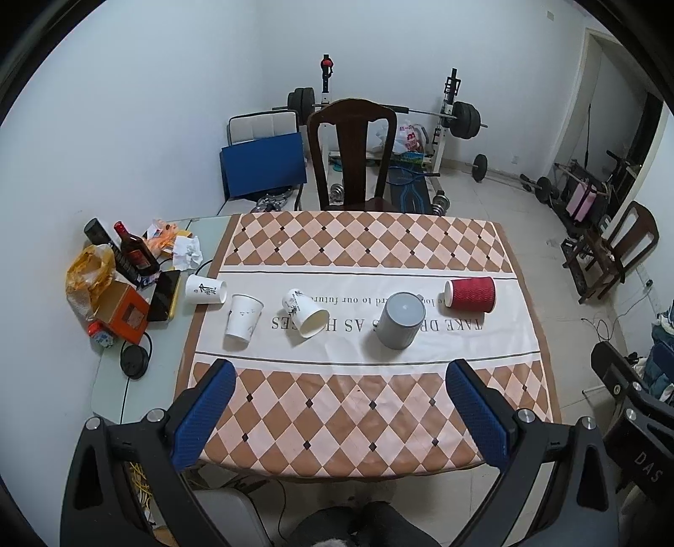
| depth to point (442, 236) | 64.8cm. |
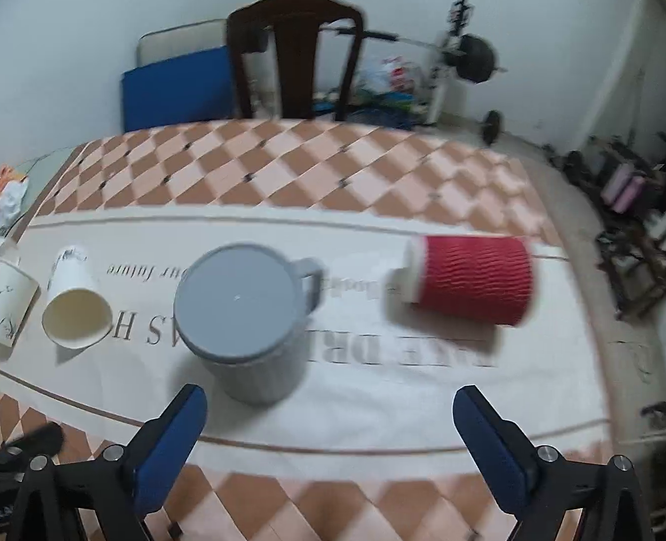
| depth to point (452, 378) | 19.6cm. |
